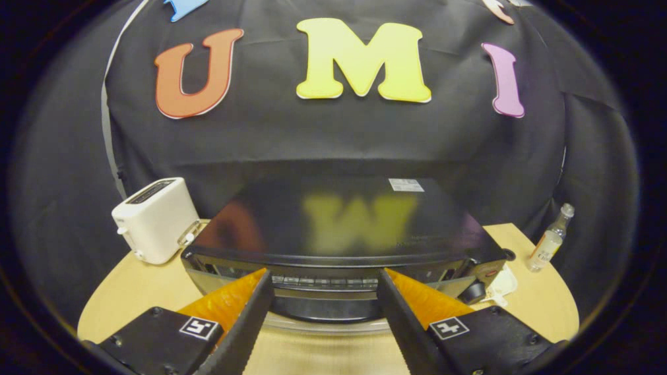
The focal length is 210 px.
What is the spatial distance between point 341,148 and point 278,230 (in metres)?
0.37

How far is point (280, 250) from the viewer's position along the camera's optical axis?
0.18 m

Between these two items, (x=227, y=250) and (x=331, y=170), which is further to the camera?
(x=331, y=170)

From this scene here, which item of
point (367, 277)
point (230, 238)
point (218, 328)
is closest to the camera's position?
point (218, 328)

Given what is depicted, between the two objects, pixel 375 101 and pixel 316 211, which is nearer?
pixel 316 211

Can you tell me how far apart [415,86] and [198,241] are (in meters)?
0.59

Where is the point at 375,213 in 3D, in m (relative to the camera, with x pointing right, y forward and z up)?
(0.049, 0.240, -0.034)

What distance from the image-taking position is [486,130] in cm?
49.7

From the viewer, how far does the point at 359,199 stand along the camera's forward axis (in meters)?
0.27

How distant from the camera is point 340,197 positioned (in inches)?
10.96

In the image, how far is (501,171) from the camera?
55.0 centimetres

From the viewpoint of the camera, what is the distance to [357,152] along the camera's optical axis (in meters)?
0.53

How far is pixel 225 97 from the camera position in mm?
461

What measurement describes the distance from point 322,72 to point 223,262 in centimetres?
50.8

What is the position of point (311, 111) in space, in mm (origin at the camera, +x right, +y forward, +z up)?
(-54, 492, 215)

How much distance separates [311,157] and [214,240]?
0.38 metres

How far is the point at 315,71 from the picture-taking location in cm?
45.4

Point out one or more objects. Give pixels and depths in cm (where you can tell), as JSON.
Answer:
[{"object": "small clear bottle", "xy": [549, 238]}, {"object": "round wooden table", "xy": [322, 368]}, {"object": "black toaster oven", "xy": [348, 223], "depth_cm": 22.0}, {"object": "dark knob", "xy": [474, 292], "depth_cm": 15.8}, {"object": "white pop-up toaster", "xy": [154, 219], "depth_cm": 32.7}]
